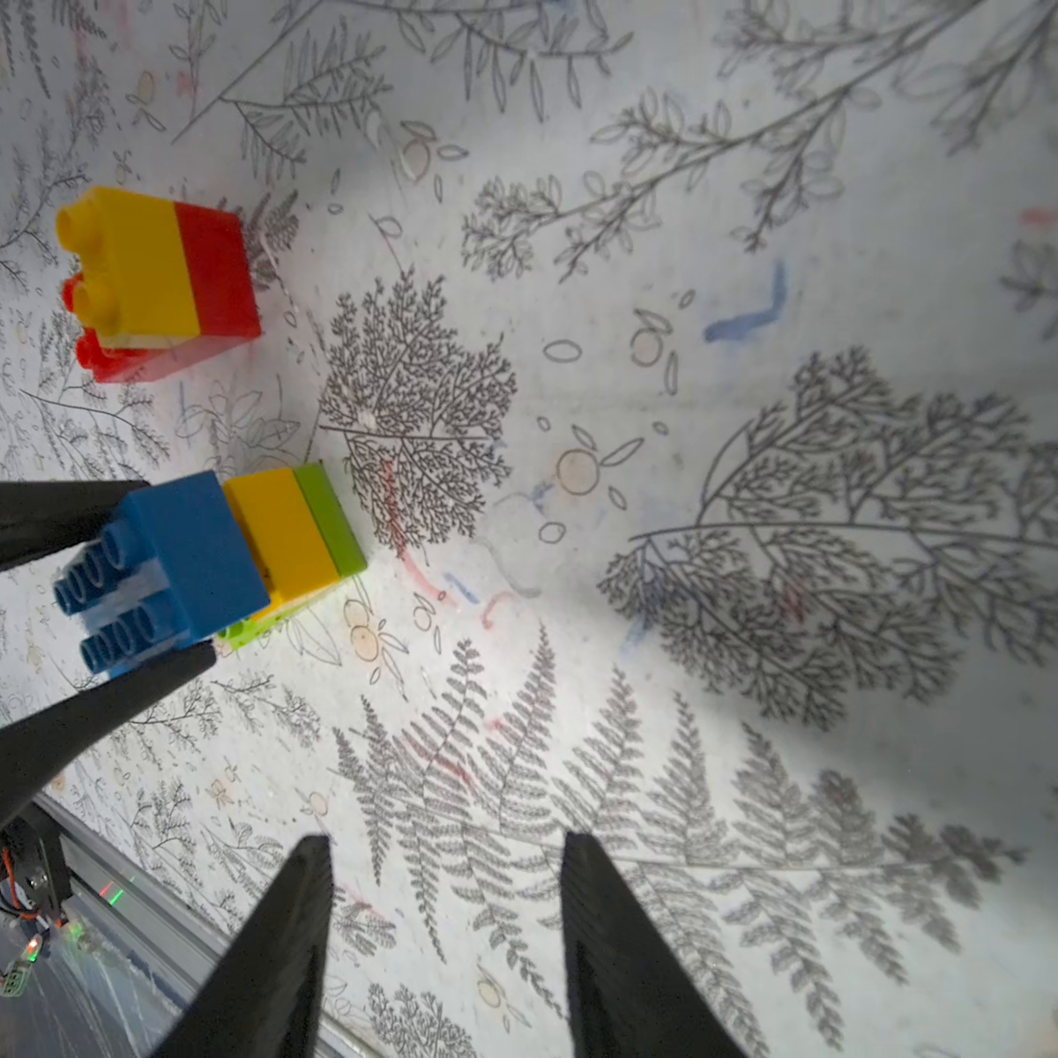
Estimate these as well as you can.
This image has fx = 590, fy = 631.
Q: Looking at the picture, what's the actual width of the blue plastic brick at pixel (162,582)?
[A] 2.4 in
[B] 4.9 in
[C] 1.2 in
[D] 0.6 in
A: C
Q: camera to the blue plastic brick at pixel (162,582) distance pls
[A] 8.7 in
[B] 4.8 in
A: B
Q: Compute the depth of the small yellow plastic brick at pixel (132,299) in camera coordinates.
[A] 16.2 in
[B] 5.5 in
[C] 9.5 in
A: B
